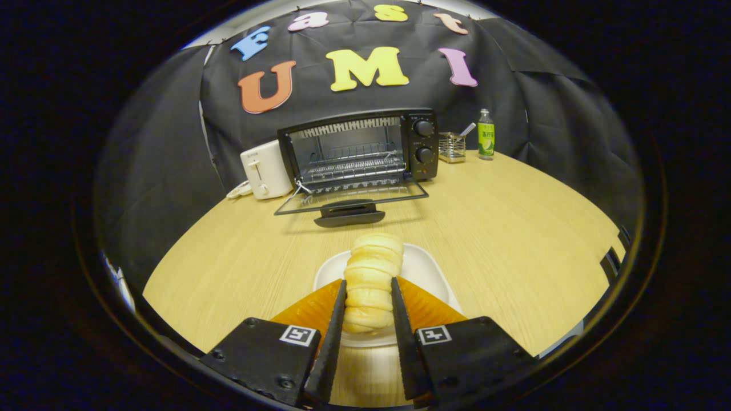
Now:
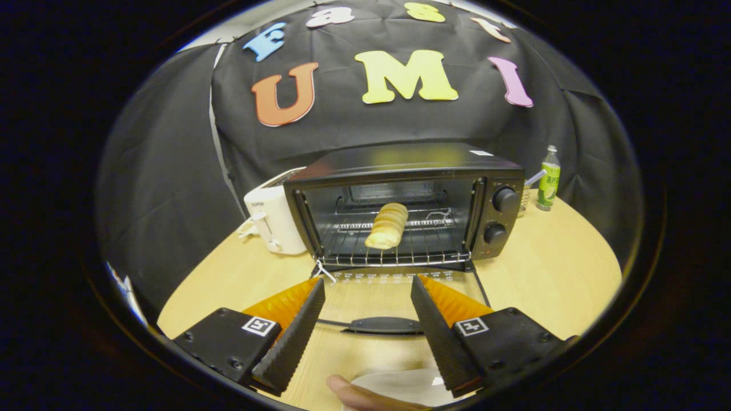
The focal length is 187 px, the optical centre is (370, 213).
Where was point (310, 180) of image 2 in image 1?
[294, 125]
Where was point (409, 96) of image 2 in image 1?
[368, 83]
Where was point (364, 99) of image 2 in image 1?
[332, 88]
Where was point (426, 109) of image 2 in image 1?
[383, 93]
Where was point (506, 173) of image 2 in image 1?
[421, 111]
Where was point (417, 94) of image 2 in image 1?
[374, 82]
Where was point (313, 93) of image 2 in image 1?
[290, 85]
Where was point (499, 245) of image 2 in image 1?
[431, 163]
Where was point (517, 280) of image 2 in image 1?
[457, 192]
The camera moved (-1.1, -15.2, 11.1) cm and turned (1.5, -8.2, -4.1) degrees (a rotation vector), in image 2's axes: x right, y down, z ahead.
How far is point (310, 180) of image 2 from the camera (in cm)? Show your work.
Match in image 1: (294, 125)
Lens distortion: too large to triangulate
Estimated depth ≈ 22.0 cm
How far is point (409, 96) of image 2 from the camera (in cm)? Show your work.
Match in image 1: (368, 83)
Lens distortion: too large to triangulate
Estimated depth ≈ 49.4 cm
